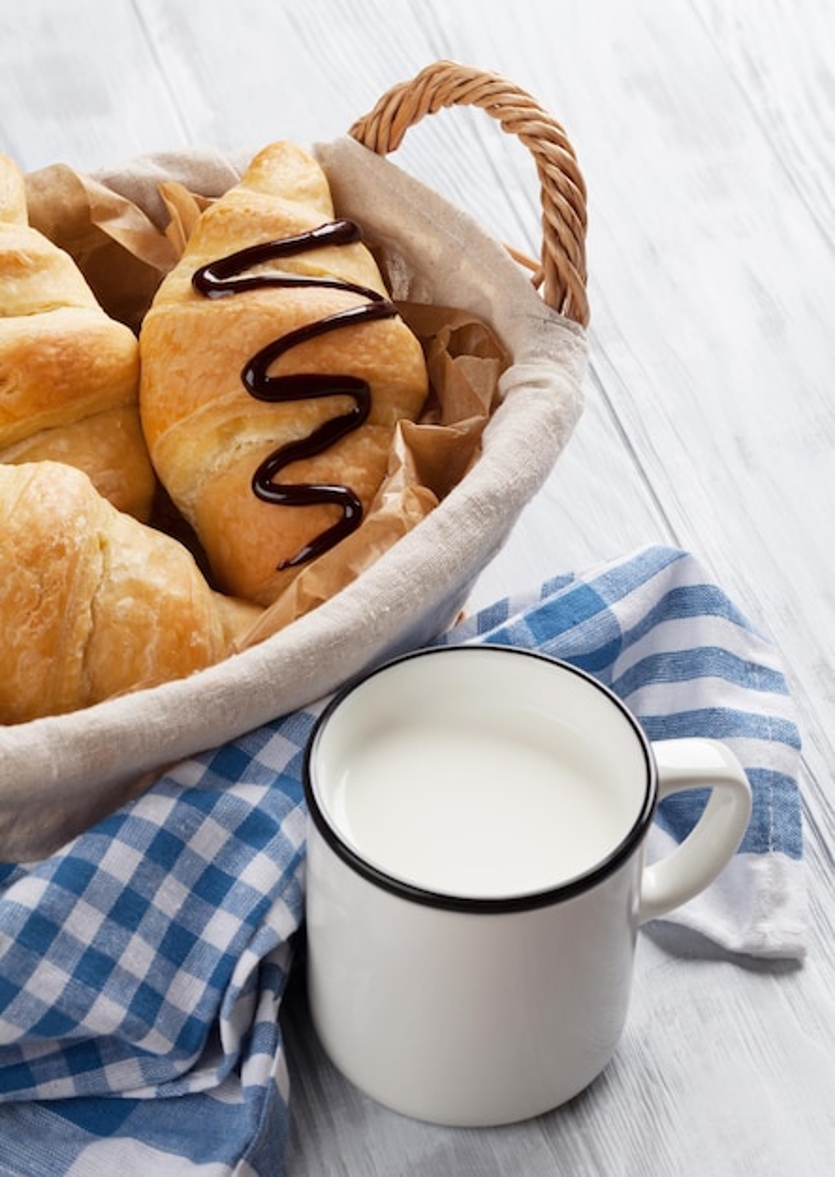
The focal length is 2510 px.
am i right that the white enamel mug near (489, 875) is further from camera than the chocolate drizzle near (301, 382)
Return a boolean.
false

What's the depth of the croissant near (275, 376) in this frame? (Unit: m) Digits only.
0.723

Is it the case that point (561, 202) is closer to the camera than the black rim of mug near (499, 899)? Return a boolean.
false

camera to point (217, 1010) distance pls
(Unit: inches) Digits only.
24.7

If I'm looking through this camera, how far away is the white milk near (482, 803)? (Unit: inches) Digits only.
23.4

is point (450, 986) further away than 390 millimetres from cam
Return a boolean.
true

